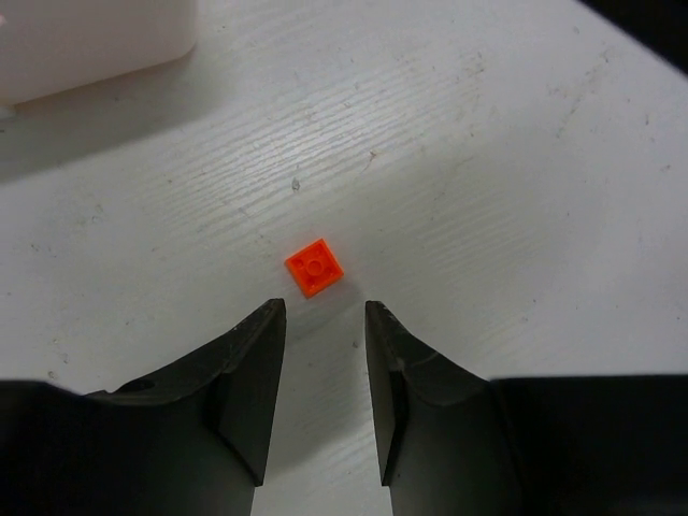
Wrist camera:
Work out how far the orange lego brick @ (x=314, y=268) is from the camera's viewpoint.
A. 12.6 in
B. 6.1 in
B
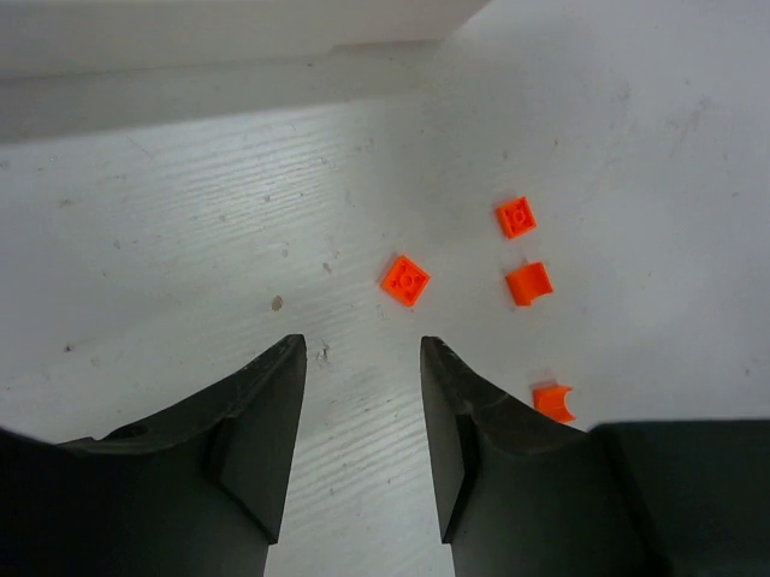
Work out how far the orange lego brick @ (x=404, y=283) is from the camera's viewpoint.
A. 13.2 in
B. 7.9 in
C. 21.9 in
B
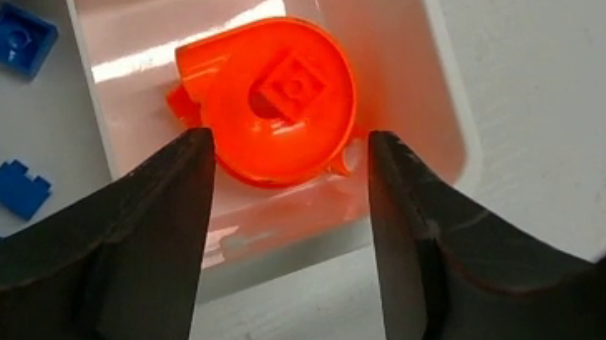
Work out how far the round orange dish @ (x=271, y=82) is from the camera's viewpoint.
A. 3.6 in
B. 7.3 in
B
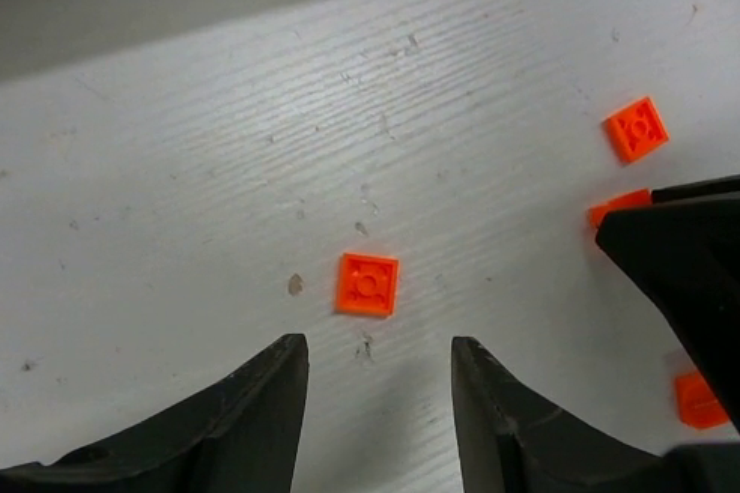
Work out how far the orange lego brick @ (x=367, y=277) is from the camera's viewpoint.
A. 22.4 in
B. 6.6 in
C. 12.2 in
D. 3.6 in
B
